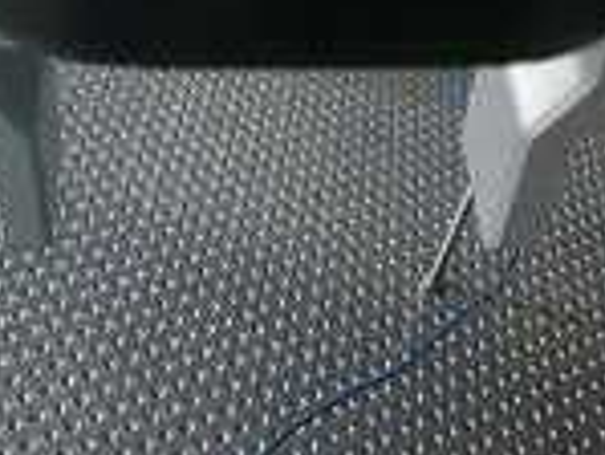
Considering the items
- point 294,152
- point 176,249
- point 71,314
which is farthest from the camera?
point 294,152

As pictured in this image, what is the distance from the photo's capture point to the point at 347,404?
724 mm

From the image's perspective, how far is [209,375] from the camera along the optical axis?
0.711 meters

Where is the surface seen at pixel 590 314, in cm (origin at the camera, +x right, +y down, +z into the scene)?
(19.0, 5.7, 85.0)

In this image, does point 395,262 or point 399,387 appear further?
point 395,262

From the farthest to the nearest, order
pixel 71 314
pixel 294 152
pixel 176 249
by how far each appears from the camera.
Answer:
pixel 294 152 → pixel 176 249 → pixel 71 314

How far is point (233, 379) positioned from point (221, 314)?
53 mm

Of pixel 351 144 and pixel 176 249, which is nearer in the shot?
pixel 176 249

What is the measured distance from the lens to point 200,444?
0.671 meters

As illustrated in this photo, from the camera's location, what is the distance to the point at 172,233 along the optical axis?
799 mm

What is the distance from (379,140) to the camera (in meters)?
0.948

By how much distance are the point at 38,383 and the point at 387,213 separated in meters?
0.307

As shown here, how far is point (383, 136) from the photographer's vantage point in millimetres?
955

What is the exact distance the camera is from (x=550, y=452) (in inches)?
29.12

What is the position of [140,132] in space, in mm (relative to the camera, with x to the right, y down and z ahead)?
(-116, -68, 877)

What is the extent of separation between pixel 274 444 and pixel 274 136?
1.036ft

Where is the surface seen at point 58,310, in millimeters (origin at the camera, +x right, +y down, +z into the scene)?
(-143, 49, 718)

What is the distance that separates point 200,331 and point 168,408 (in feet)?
0.222

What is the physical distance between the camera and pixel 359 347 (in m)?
0.766

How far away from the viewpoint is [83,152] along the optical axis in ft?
2.757

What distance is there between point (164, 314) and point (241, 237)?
3.87 inches

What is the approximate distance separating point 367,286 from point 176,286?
0.129 meters
